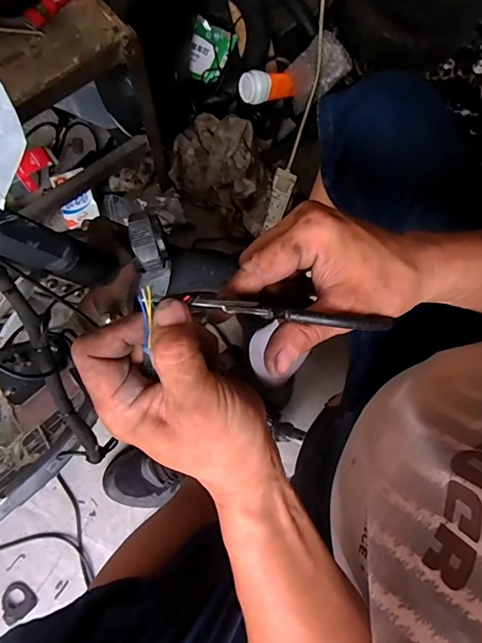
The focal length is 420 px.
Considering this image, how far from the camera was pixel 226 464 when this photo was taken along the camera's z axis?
0.773 feet

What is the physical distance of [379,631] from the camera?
252 millimetres

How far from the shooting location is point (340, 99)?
18.73 inches

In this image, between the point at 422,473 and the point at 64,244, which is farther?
the point at 64,244

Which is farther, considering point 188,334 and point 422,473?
point 422,473

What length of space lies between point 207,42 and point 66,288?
611mm

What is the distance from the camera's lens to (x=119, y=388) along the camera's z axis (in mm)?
234

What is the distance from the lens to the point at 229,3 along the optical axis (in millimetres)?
810

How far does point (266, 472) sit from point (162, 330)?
0.352 ft

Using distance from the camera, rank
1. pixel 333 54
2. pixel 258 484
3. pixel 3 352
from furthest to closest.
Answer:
1. pixel 333 54
2. pixel 3 352
3. pixel 258 484

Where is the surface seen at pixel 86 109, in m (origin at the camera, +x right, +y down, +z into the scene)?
(-0.273, -0.374, 0.729)

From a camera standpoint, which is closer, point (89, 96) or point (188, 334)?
point (188, 334)

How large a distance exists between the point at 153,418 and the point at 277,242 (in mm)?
130

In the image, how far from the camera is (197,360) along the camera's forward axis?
0.22 metres

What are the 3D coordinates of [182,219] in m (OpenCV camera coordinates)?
(-0.114, -0.200, 0.820)

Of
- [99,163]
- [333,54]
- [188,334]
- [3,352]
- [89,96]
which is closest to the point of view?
[188,334]

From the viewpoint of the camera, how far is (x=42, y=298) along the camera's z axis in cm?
45.1

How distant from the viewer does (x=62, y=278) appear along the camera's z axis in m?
0.46

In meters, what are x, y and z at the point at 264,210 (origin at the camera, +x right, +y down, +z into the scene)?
(0.046, -0.216, 0.814)

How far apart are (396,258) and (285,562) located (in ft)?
0.66

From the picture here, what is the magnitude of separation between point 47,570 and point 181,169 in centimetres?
73.7

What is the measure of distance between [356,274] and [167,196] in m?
0.64

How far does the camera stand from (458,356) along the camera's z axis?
374mm
